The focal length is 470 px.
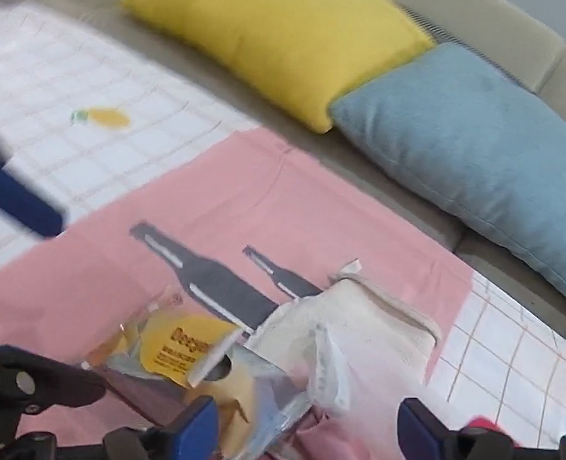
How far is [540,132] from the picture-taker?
585 mm

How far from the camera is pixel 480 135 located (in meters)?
0.530

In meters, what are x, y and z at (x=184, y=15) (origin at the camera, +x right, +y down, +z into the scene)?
(-0.144, -0.315, 0.629)

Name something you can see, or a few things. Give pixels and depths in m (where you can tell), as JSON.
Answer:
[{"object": "cream cloth bag", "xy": [369, 311], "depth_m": 0.338}, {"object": "clear plastic bag", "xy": [328, 367]}]

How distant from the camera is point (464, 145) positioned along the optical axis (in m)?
0.516

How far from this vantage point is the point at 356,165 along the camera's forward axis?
57.1 centimetres

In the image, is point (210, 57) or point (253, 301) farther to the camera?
point (210, 57)

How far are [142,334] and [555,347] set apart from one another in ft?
1.328

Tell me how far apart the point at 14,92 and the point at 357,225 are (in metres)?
0.405

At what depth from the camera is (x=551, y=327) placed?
49.6 centimetres

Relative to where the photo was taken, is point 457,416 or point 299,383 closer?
point 299,383

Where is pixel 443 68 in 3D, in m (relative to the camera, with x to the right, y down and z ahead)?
(0.226, -0.240, 0.630)

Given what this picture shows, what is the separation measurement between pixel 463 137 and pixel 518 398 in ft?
0.997

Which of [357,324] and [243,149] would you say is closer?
[357,324]

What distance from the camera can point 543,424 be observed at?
34.6 cm

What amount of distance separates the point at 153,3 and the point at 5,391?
27.54 inches

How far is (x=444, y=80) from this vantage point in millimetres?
600

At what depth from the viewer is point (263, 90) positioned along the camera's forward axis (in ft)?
1.939
